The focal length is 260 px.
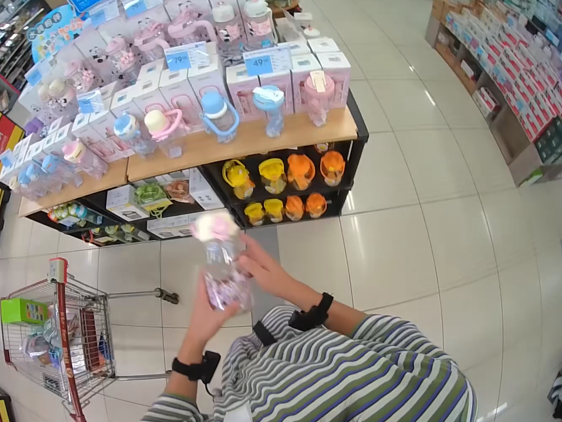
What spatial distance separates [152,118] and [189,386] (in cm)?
72.9

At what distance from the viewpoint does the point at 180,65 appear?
66.7 centimetres

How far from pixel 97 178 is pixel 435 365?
1.168 meters

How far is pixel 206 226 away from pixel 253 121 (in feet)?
1.737

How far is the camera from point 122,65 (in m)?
0.692

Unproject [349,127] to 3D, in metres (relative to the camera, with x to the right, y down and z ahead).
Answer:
(0.247, -0.290, 0.861)

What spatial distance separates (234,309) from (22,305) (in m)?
1.238

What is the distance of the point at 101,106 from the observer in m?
0.660

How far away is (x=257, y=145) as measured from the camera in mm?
914

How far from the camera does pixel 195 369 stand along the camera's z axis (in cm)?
38.7

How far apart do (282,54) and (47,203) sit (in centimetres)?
122.9

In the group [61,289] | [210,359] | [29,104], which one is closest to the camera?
[210,359]

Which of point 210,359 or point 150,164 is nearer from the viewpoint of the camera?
point 210,359

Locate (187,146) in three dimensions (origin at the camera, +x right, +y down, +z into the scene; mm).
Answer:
(-318, -227, 834)

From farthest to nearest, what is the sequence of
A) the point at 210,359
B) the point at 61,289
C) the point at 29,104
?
the point at 29,104 > the point at 61,289 > the point at 210,359

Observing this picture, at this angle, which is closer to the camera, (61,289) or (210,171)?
(61,289)

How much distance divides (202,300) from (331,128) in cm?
71.0

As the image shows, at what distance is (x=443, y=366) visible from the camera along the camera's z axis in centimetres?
19.7

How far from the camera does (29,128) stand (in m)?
0.897

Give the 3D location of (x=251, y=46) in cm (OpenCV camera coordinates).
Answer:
(-9.1, -63.7, 85.0)

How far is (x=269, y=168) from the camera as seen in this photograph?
41.96 inches

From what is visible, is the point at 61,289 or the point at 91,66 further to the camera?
the point at 91,66

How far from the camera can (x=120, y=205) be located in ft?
3.465
